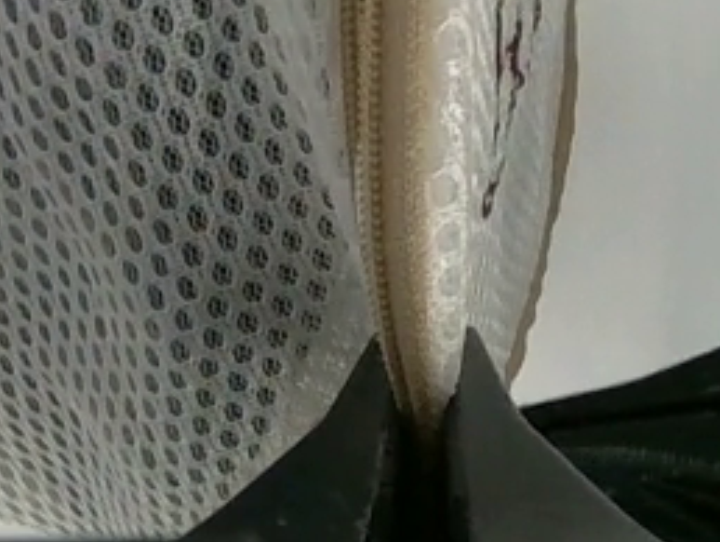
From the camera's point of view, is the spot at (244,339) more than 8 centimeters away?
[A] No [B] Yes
B
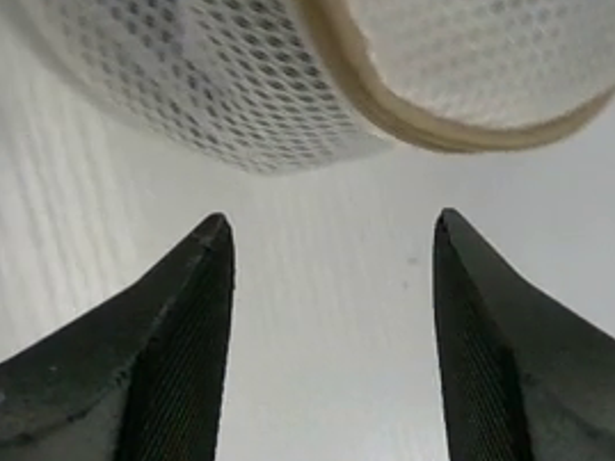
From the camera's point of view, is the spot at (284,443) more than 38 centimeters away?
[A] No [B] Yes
A
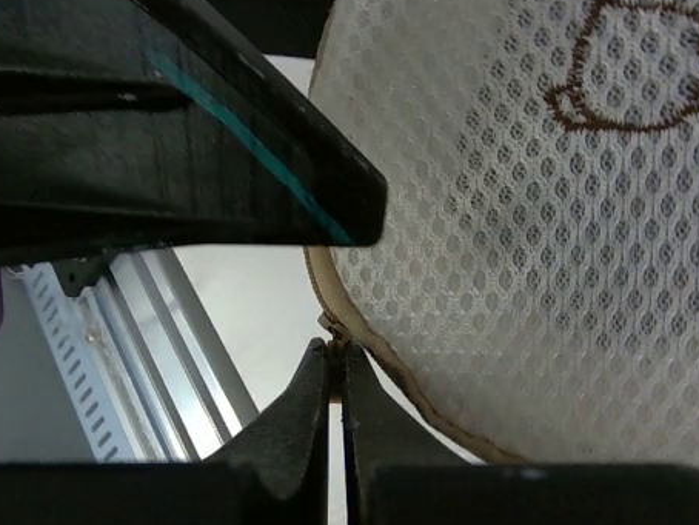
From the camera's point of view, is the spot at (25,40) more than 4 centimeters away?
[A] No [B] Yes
B
